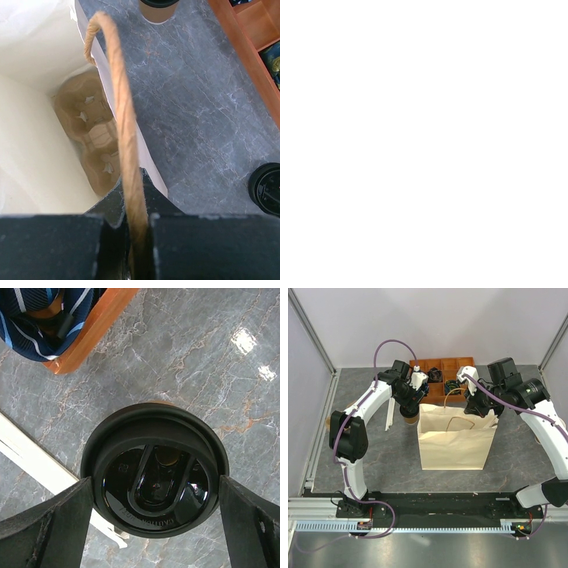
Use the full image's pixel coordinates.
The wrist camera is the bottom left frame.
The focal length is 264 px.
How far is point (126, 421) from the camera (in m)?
0.142
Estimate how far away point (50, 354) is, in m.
0.163
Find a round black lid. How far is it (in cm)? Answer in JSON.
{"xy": [155, 479], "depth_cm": 14.9}
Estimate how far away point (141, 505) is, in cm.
15.3
